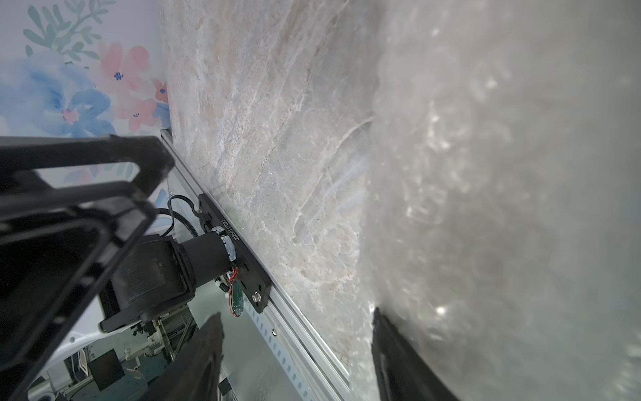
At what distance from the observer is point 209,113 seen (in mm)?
297

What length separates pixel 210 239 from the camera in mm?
318

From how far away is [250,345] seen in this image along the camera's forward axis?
397mm

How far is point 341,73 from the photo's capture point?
0.473ft

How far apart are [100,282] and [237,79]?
0.208m

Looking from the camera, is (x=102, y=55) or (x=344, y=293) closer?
(x=344, y=293)

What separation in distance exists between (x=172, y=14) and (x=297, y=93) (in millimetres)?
271

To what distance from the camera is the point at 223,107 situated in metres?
0.267

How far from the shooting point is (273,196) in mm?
236

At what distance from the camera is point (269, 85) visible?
0.197 meters

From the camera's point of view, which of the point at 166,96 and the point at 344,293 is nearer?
the point at 344,293

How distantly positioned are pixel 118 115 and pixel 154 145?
0.466 meters

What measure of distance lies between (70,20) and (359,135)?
488 millimetres

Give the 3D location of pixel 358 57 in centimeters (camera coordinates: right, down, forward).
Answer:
(3.0, -7.9, 13.4)

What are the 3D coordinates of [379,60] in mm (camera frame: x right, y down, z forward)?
(40, -73, 126)

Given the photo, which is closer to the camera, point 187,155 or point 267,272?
point 267,272

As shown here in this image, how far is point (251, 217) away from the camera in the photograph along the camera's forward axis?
281mm
